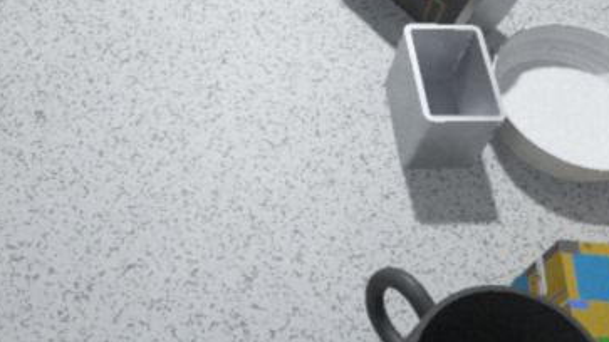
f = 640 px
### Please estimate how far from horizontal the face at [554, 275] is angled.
90°

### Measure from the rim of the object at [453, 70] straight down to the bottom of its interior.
5 centimeters

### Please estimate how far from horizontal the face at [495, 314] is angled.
89°

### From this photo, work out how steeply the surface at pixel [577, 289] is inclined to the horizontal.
1°

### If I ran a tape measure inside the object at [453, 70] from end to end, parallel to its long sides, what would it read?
7 centimeters

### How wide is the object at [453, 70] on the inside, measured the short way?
4 centimeters

